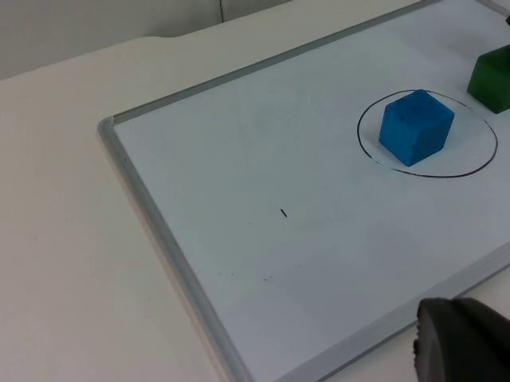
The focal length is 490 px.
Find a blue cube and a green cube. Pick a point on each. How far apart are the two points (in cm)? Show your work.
Blue cube: pixel (416, 127), depth ≈ 48.2 cm
Green cube: pixel (494, 75), depth ≈ 54.9 cm
Offset in the image plane ≈ 12.7 cm
Depth offset = 54.9 − 48.2 = 6.7 cm
Distance = √(offset in the image plane² + depth offset²) = √(12.7² + 6.7²) = 14.4 cm
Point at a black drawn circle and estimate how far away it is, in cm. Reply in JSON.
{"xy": [430, 173], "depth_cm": 51.1}
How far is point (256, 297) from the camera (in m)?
0.428
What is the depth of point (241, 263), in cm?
45.1
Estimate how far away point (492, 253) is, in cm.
44.5
